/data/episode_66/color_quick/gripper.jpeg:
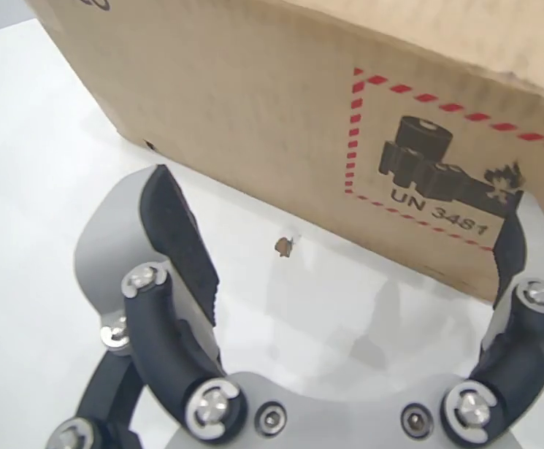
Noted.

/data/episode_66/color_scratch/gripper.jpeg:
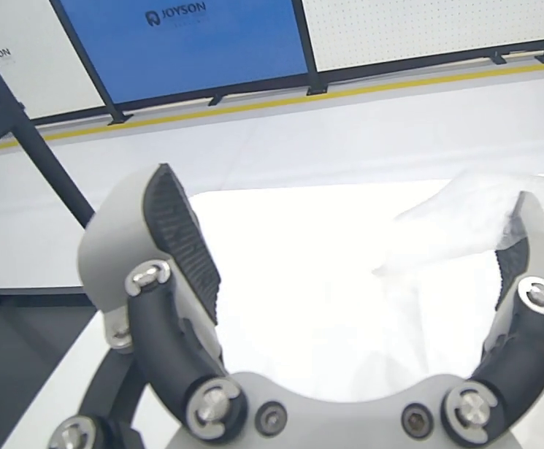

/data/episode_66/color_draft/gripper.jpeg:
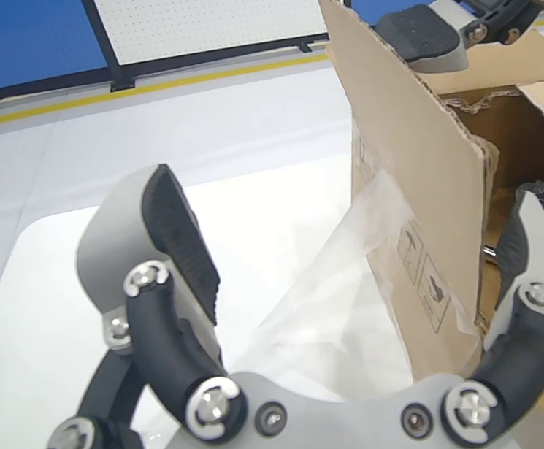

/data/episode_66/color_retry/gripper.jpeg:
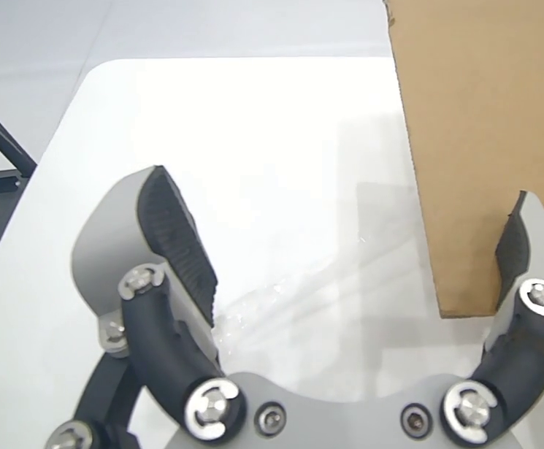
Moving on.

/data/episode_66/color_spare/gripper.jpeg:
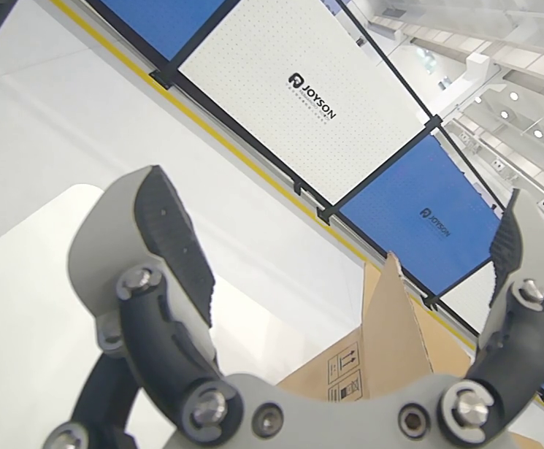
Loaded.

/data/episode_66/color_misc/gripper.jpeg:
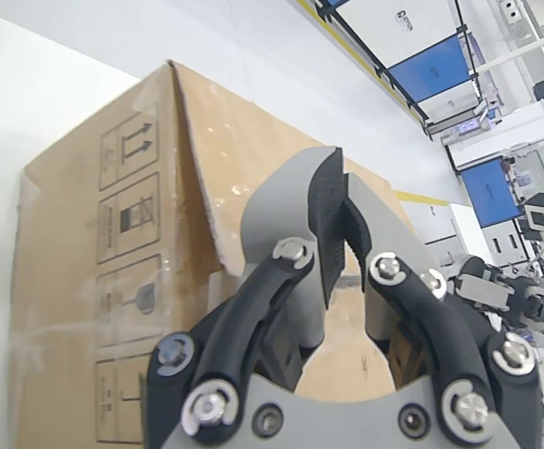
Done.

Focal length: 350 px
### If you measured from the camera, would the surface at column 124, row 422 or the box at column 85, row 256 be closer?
surface at column 124, row 422

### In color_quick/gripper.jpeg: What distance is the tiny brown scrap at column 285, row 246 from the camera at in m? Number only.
0.236

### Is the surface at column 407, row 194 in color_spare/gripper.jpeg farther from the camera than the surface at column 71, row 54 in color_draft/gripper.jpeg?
yes

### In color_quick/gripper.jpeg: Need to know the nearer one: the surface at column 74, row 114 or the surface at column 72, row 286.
surface at column 72, row 286

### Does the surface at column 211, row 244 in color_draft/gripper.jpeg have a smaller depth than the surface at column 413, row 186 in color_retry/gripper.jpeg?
no

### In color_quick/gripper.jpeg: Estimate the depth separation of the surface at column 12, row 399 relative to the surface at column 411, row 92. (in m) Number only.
0.130

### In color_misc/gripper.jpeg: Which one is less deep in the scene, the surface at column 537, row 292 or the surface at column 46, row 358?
surface at column 46, row 358

